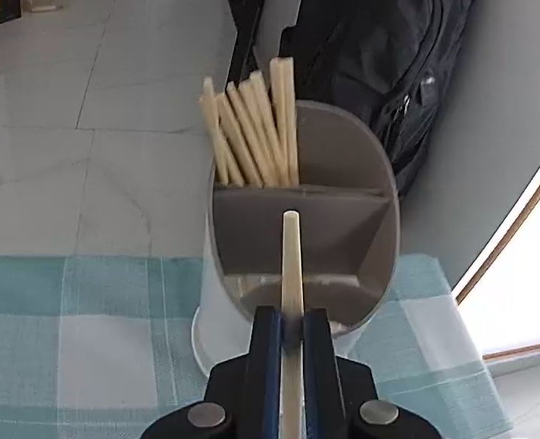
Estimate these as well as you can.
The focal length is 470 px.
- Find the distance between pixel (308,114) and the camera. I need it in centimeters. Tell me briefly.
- Around 27.3 centimetres.
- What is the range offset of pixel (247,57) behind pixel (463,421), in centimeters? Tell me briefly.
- I'd say 78.9 centimetres.
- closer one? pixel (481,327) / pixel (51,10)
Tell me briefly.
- It looks like pixel (481,327) is nearer.
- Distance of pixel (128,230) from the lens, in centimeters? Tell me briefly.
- It's roughly 95.9 centimetres from the lens.
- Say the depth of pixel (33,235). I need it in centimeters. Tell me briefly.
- Depth: 88.5 centimetres.
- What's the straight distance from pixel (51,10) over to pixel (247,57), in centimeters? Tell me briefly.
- 112.9 centimetres
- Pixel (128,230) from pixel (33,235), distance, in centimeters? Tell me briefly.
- ~20.6 centimetres
